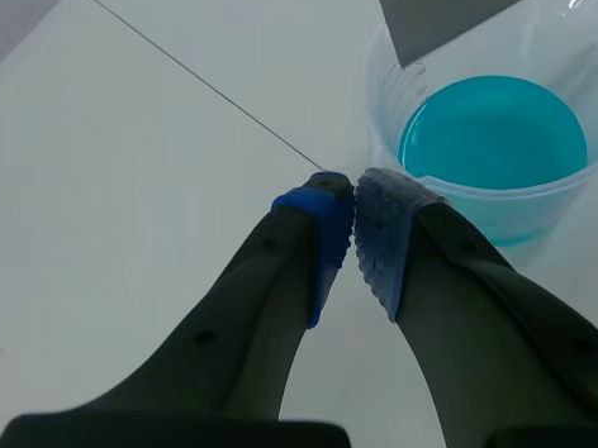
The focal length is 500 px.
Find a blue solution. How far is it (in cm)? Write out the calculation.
Position in the image: (490, 130)
Opposite edges: (403, 132), (583, 132)
Size in pixels = 583 - 403 = 180 px
True size ≈ 7.7 cm
Depth = focal length × true size / size in pixels = 500 × 7.7 / 180 = 21.4 cm
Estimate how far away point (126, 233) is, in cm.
29.5
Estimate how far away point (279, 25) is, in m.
0.32
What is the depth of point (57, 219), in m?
0.32
